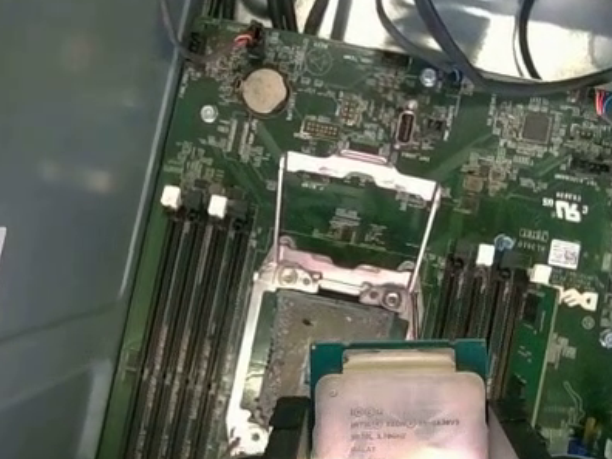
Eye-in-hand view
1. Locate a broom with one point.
Broom not visible.
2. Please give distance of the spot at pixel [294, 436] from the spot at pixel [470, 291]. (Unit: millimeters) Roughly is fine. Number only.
148
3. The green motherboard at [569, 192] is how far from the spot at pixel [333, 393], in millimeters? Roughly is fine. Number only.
164
